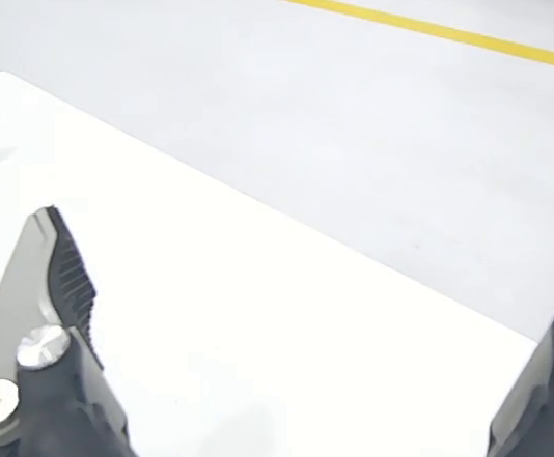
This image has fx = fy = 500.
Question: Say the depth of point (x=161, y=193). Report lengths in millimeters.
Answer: 522 millimeters.

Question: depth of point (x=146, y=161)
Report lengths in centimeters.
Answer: 55.5 centimeters.

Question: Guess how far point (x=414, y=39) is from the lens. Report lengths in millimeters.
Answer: 1802 millimeters.

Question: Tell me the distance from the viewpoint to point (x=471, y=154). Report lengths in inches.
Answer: 53.6 inches.

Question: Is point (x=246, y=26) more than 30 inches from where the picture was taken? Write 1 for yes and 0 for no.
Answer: 1

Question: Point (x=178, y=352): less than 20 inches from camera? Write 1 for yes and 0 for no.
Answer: 1

